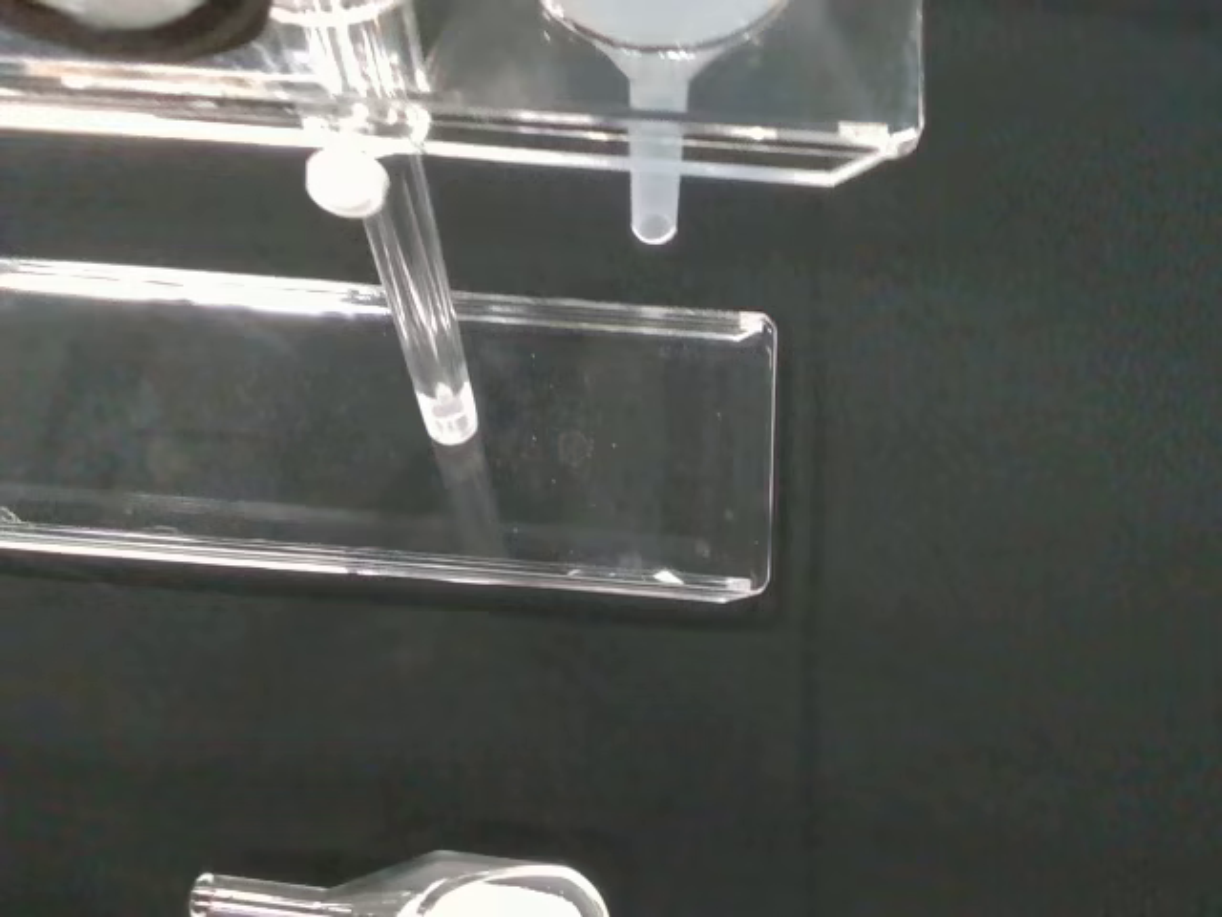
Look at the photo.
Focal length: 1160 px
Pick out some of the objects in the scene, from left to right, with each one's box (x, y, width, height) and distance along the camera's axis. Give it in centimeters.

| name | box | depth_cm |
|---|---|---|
| clear acrylic rack | [0, 0, 922, 602] | 35.8 |
| clear glass separatory funnel | [273, 0, 204, 445] | 18.7 |

